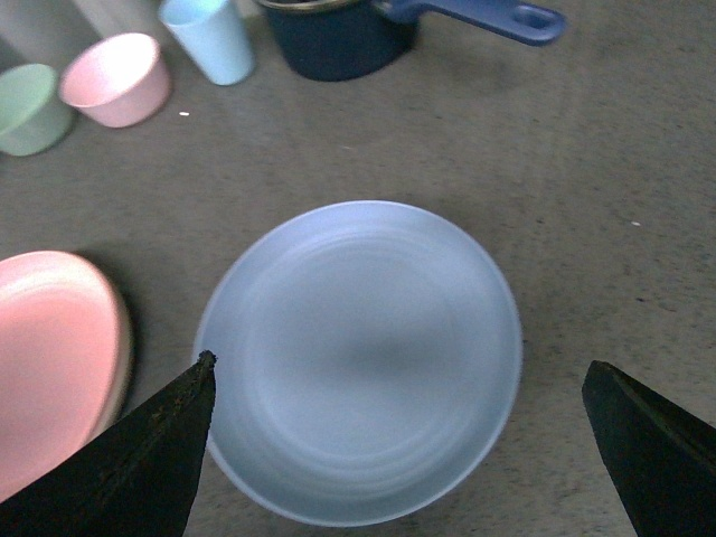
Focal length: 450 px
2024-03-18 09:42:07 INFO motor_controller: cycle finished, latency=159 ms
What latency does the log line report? 159 ms
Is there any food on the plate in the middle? No, it's empty.
Is it the case that the light blue plate at (x=358, y=358) lies farther from the camera than the spot at (x=139, y=233)? no
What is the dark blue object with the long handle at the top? It is a pot, like a saucepan.
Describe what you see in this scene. An empty plate sits on a dark, speckled grey surface between two black gripper fingers, with pink plates partly in view at the left. Along the top are a green cup or bowl, a pink one, a light blue cup and a dark blue pot.
I need the actual distance from the light blue plate at (x=358, y=358) to the spot at (x=378, y=436), not the on-screen one. roughly 0.054 m
